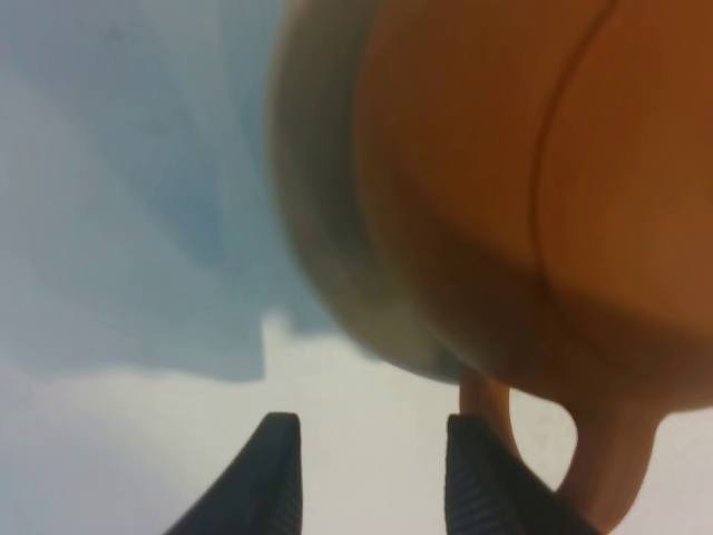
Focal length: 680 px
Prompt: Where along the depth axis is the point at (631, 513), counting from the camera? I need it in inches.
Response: 7 in

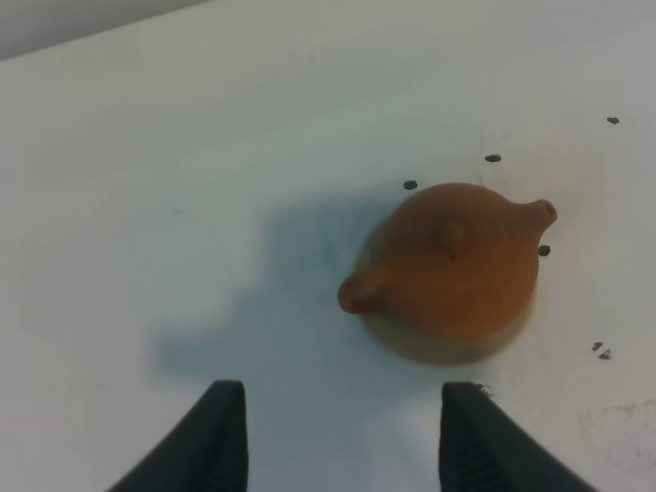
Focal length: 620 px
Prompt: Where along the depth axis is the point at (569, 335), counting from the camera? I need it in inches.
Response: 14 in

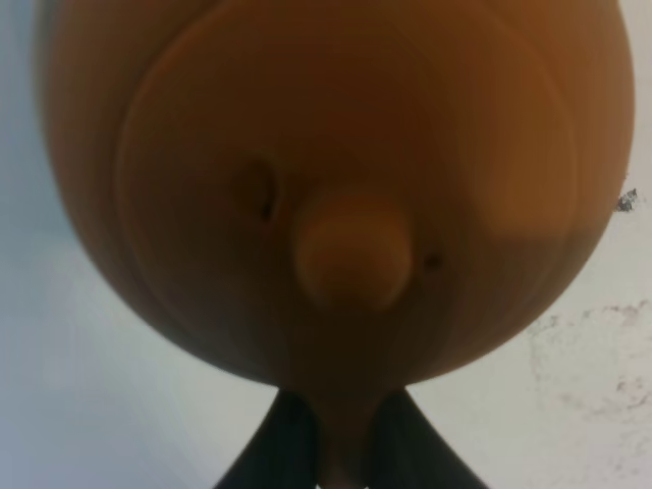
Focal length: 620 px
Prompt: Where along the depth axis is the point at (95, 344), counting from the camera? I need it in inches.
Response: 6 in

